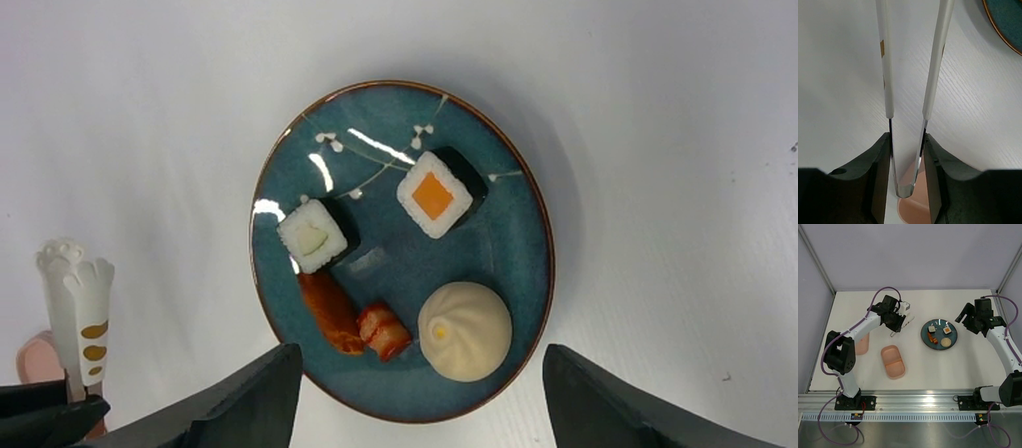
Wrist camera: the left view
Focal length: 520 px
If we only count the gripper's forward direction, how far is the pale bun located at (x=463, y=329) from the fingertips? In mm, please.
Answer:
Roughly 86 mm ahead of the tips.
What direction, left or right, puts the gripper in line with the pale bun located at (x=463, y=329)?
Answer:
Should be right.
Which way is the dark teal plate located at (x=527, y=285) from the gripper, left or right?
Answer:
It's right for the dark teal plate located at (x=527, y=285).
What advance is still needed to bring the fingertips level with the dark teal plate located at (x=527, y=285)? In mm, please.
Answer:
It's 109 mm.
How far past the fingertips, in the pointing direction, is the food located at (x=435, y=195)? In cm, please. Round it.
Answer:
Looks like 15 cm.
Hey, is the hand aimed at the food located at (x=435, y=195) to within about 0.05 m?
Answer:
No.
